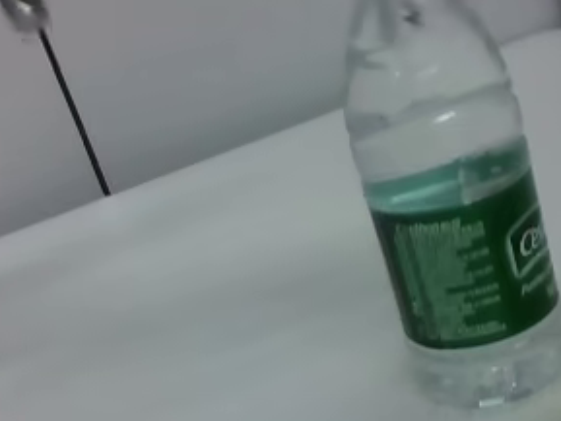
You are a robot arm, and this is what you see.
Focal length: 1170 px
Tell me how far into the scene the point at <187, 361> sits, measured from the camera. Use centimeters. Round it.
Approx. 54 centimeters
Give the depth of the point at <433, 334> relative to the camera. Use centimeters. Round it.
Approx. 41 centimeters
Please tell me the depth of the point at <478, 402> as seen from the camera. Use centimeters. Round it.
Approx. 42 centimeters
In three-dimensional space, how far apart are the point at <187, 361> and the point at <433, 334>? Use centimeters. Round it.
Approx. 16 centimeters
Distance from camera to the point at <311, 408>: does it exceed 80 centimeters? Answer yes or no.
No
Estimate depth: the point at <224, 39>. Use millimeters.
Approx. 834 millimeters
